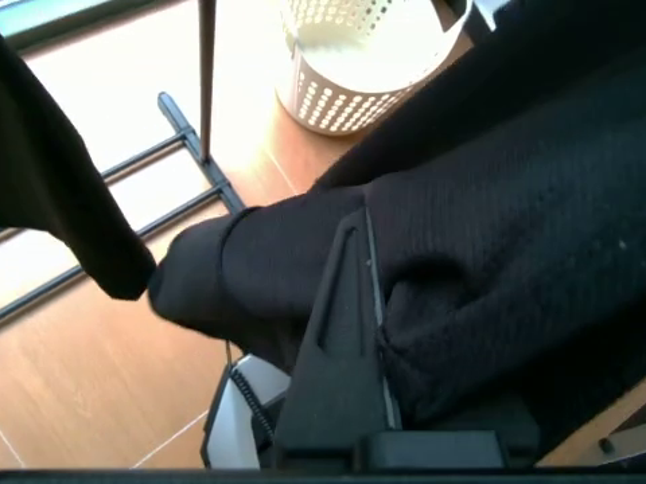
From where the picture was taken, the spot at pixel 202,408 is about 103.0 centimeters away.
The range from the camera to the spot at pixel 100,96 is 107.6 centimeters.
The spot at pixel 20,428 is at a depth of 92.8 centimeters.
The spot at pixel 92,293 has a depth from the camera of 100.9 centimeters.
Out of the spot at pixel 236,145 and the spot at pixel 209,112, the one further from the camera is the spot at pixel 236,145.
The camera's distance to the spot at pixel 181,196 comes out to 109.5 centimeters.
